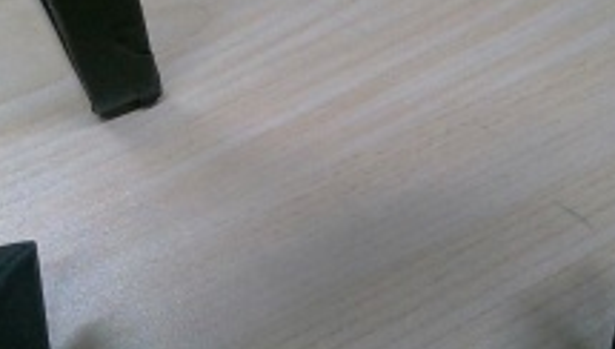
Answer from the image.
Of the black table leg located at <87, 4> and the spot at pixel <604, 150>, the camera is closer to the black table leg located at <87, 4>.
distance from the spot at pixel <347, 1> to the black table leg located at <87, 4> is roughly 0.078 metres
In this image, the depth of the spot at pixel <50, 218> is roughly 0.135 metres.
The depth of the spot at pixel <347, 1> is 0.177 metres.
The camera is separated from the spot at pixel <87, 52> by 0.131 metres.
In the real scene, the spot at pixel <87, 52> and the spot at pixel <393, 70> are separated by 0.076 metres, point to point.
